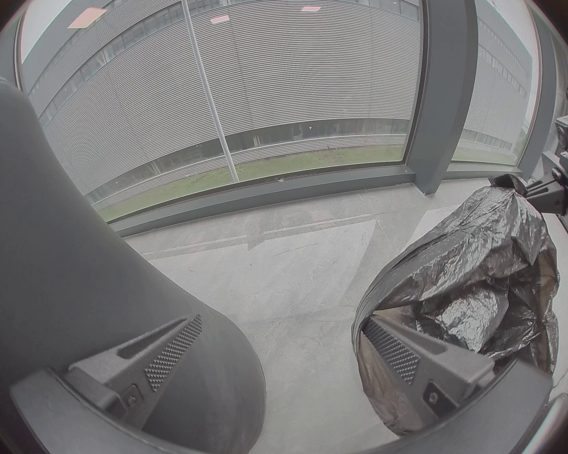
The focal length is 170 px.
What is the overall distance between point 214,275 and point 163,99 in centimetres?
49.9

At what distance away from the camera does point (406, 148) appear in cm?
53.3

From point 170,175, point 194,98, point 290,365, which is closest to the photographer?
point 290,365

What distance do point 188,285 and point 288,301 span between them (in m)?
0.258

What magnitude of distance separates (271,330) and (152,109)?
640 millimetres

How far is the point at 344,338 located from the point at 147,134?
72.8 cm

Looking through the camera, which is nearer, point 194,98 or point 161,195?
point 194,98

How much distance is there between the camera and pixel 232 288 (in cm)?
37.2

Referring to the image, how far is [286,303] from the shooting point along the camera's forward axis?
13.32 inches

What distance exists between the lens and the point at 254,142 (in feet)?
1.574

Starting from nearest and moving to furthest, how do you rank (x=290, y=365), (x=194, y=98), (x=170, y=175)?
(x=290, y=365)
(x=194, y=98)
(x=170, y=175)

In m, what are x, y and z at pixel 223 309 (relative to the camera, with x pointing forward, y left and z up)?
(0.341, 0.134, -0.184)

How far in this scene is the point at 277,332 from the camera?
299 mm

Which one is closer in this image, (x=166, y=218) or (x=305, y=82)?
(x=305, y=82)

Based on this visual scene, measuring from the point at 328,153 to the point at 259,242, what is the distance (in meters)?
0.369

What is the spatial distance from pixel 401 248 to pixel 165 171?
75.0 cm

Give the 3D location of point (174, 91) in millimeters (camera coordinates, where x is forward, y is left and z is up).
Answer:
(329, 288, 363)

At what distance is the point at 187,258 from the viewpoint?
442 mm

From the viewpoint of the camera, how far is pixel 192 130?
0.418m

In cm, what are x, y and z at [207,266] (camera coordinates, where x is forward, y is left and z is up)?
(41.8, 20.2, -10.5)

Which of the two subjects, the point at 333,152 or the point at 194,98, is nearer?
the point at 194,98

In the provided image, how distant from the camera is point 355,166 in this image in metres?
0.569

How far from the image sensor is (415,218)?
449mm
